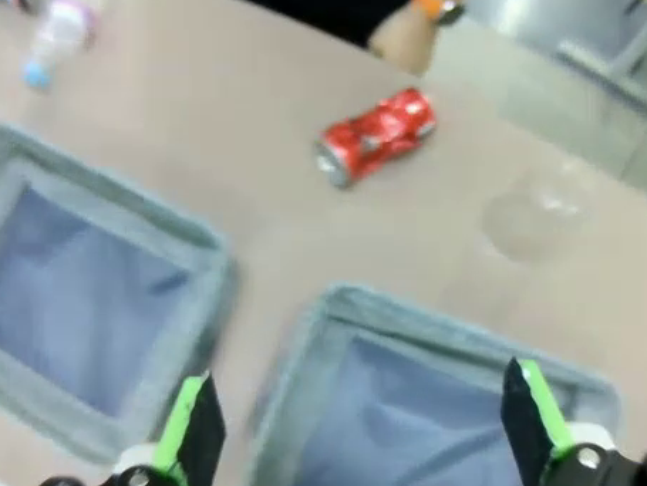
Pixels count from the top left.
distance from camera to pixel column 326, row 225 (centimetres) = 50.6
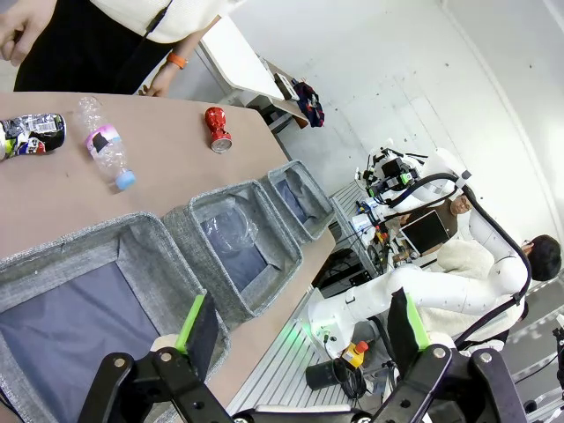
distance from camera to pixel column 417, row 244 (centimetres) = 285.1
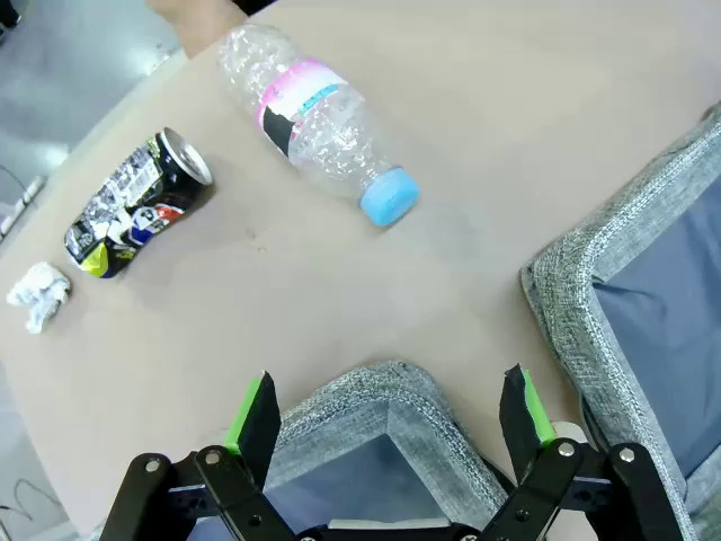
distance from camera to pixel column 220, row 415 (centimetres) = 25.1
